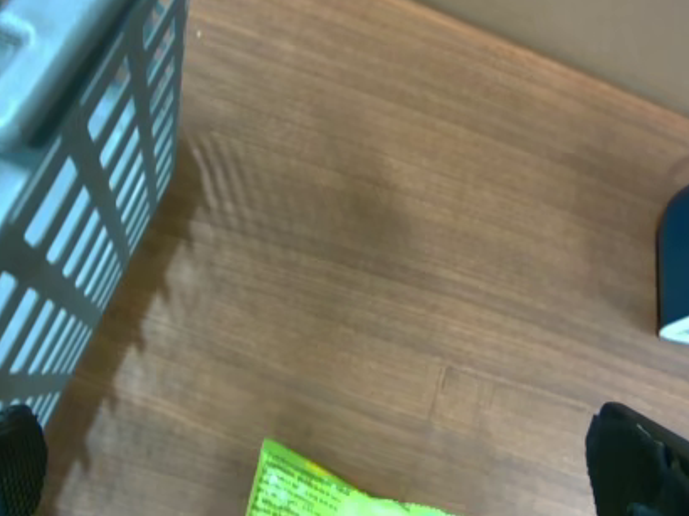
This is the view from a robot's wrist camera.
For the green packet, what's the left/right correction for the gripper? 0.7 cm to the left.
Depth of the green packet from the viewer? Around 31.1 cm.
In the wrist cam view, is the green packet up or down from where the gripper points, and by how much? 20.1 cm down.
